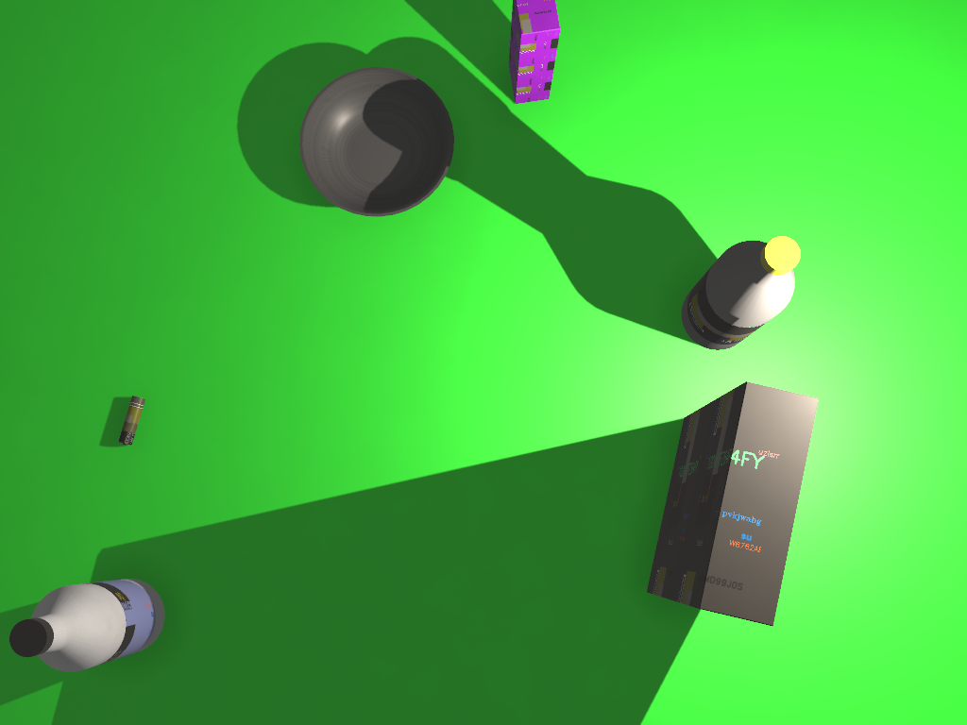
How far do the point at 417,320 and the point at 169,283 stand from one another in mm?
267

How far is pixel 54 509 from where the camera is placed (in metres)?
1.357

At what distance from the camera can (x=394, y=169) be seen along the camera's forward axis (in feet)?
4.605

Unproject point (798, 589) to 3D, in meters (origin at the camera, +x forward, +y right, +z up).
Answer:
(1.350, 0.326, -0.235)

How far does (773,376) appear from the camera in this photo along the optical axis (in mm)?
1380

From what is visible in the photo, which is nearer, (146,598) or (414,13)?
(146,598)

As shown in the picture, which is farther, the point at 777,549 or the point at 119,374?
the point at 119,374

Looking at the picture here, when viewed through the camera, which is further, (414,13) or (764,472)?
(414,13)

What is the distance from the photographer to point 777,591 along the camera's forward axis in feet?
3.386

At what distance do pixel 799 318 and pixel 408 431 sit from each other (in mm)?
432

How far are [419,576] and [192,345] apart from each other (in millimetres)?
341

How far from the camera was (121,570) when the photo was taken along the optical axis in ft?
4.427

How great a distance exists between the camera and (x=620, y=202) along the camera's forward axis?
4.607 ft

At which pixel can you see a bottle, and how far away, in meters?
[91, 624], 1.131 meters

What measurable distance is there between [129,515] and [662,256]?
0.623 metres

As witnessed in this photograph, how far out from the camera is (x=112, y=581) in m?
1.263

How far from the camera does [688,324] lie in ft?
4.455

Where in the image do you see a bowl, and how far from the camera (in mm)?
(377,142), 1408 mm

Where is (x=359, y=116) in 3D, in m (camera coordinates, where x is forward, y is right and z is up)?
(1.408, -0.134, 0.265)
